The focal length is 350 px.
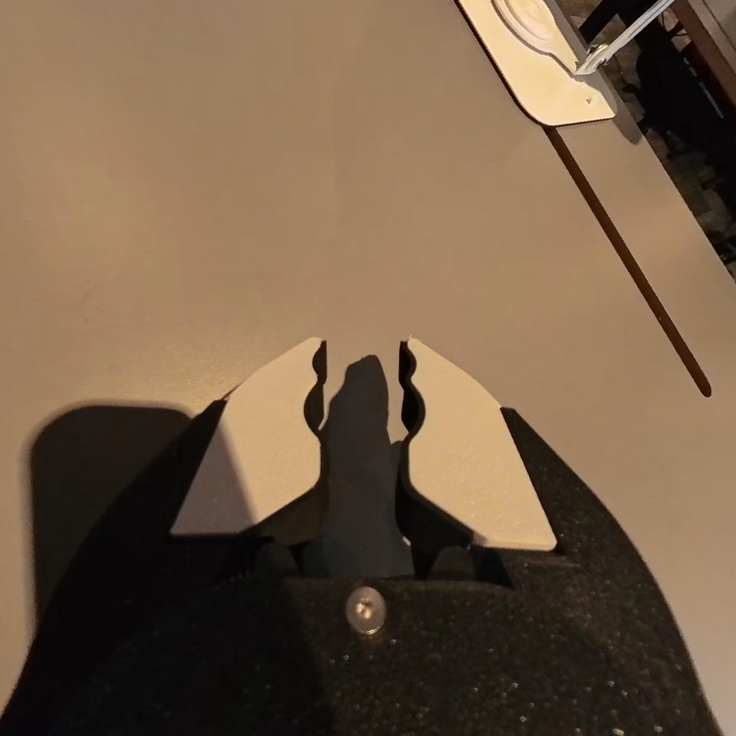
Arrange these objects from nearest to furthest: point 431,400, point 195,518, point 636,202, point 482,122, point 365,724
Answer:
point 365,724 < point 195,518 < point 431,400 < point 482,122 < point 636,202

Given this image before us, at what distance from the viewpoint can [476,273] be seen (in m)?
0.21

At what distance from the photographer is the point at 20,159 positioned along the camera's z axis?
0.13 m

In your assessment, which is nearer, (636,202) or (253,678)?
(253,678)

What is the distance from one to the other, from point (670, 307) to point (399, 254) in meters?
0.26

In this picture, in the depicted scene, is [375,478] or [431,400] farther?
[375,478]

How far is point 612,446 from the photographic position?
0.732 ft

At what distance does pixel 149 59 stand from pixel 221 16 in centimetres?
5.6

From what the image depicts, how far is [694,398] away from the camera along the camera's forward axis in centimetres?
27.8

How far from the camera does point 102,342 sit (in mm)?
124

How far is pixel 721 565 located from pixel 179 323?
0.35 m

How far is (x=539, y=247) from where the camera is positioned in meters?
0.25

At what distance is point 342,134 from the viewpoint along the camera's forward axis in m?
0.20

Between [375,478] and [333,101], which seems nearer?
[375,478]

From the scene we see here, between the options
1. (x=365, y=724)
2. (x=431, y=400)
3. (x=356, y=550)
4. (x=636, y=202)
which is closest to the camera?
(x=365, y=724)

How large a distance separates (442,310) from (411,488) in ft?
0.46

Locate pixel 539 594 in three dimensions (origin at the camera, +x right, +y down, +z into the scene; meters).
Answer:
(0.026, 0.035, 0.055)

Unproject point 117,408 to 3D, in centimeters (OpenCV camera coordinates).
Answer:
(-8.7, 1.4, 12.1)

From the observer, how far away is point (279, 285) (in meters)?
0.16

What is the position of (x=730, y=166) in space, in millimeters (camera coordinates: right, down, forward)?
(1162, -648, 1133)

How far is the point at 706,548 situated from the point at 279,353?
11.80 inches

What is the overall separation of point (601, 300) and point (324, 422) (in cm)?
23.4

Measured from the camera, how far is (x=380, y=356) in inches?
6.71
